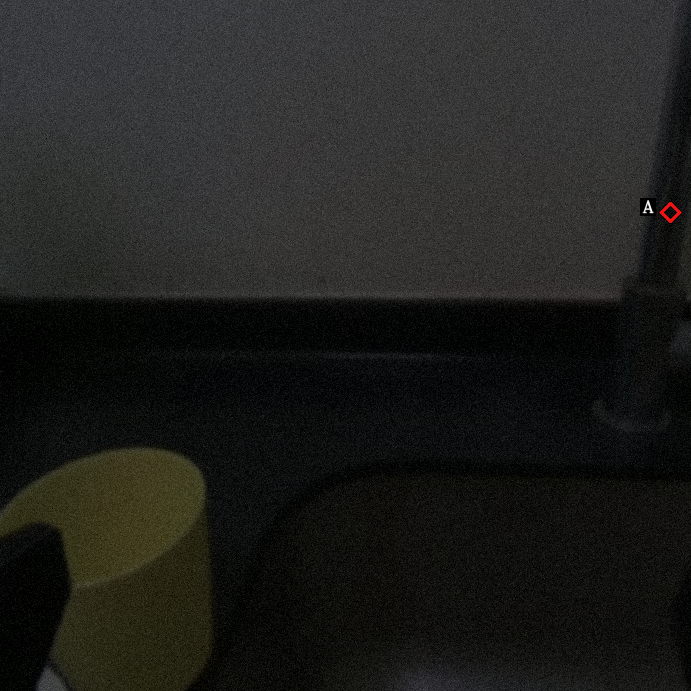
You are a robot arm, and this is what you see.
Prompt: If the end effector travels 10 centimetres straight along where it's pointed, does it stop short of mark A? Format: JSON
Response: {"result": true}

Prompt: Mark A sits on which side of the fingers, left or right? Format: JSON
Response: {"result": "right"}

